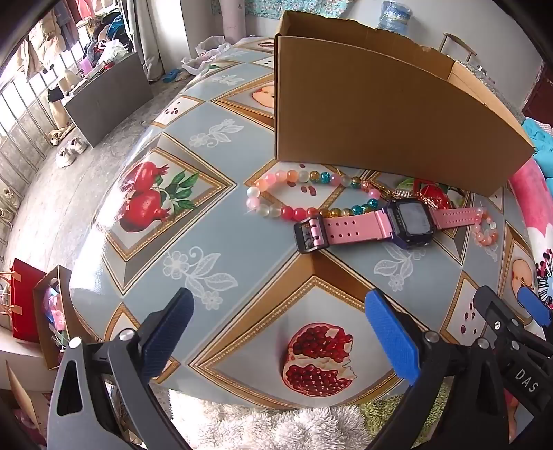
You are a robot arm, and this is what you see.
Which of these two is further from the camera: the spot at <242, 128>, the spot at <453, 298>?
the spot at <242, 128>
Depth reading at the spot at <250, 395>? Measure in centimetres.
11.5 cm
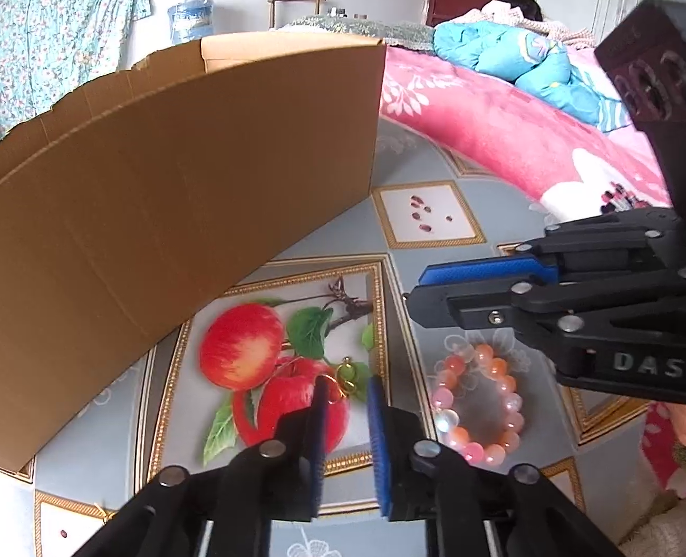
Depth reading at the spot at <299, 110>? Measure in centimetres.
13.3 cm
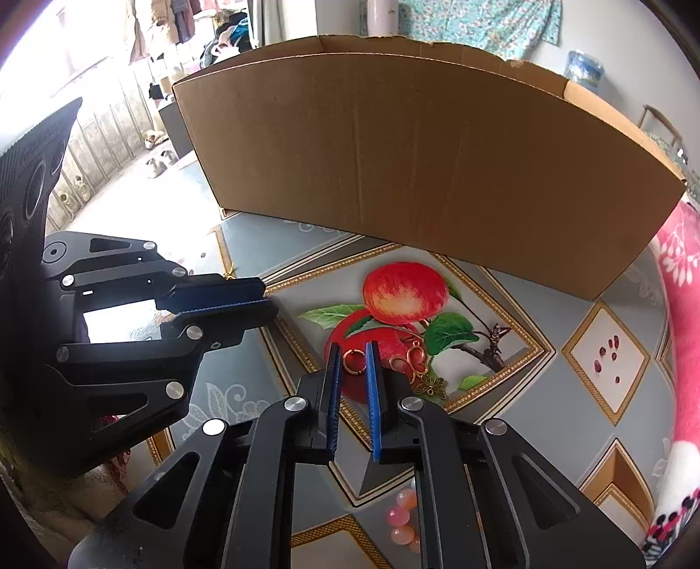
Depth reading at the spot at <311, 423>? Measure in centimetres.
7.8 cm
